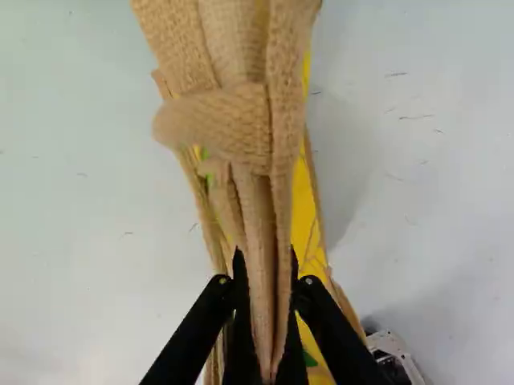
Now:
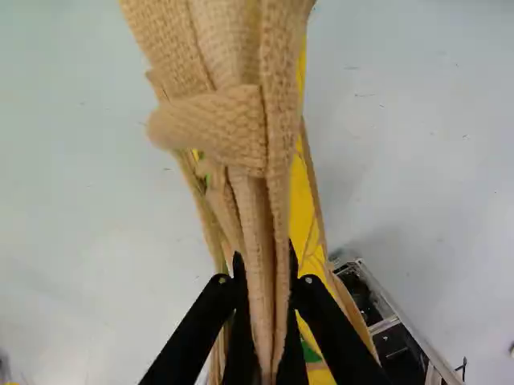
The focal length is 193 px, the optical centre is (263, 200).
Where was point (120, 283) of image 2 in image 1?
[100, 355]
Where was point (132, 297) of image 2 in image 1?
[117, 368]
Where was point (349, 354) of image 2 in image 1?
on the gripper
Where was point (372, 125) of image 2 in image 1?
[424, 160]
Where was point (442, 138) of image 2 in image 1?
out of view
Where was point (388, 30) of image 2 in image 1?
[457, 10]
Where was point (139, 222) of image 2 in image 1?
[107, 294]
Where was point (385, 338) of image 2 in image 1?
out of view
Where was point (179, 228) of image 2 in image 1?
[159, 300]
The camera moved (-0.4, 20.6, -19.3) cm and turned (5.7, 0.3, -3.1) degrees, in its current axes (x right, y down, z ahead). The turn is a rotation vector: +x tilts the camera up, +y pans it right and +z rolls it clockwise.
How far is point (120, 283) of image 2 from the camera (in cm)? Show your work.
Same point in image 1: (100, 355)
Lens distortion: too large to triangulate
Estimated depth ≈ 74.0 cm
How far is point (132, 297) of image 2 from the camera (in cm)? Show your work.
Same point in image 1: (117, 368)
Lens distortion: too large to triangulate
Estimated depth ≈ 75.4 cm
